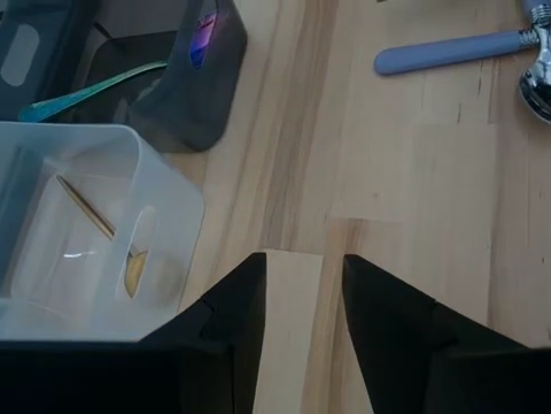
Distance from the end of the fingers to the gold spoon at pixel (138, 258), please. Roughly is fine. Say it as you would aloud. fifteen centimetres
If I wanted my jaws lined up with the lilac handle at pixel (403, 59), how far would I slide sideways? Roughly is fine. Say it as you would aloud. right seven centimetres
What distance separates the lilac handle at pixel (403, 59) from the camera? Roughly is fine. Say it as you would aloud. twenty-five centimetres
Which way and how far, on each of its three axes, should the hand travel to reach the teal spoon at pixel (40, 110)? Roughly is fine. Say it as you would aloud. left twenty-one centimetres, up three centimetres and forward twenty-three centimetres
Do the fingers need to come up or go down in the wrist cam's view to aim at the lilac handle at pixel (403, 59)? up
